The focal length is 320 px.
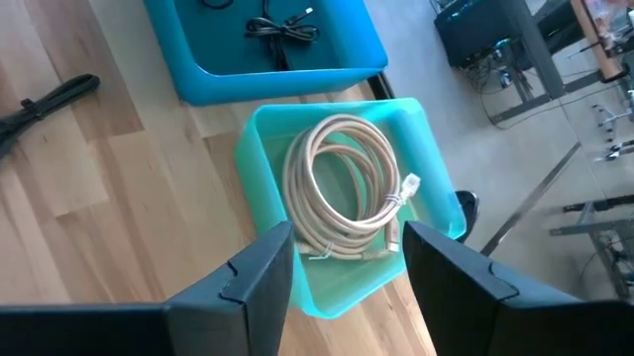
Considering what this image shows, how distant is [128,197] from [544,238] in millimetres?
3172

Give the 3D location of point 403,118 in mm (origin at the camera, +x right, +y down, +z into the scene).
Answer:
(109, -82, 436)

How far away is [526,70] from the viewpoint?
8.497 feet

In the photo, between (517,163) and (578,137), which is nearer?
(517,163)

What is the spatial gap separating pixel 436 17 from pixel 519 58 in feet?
2.423

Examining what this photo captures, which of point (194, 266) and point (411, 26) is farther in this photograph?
point (411, 26)

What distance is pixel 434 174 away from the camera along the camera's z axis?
425mm

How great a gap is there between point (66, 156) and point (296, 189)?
0.187 m

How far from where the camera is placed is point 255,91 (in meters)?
0.321

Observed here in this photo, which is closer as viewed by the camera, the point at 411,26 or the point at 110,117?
the point at 110,117

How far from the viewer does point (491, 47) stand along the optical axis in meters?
2.383

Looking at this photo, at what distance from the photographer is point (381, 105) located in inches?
15.33

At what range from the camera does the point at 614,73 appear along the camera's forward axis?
2.115 m

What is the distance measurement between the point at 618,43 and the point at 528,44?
0.583 metres

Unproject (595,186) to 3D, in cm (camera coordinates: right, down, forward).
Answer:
(305.9, 9.0, 357.5)

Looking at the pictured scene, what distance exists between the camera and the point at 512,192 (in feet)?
8.436

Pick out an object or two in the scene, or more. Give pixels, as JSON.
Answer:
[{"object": "white coiled cable", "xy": [346, 188]}]

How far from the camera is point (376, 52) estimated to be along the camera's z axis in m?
0.416
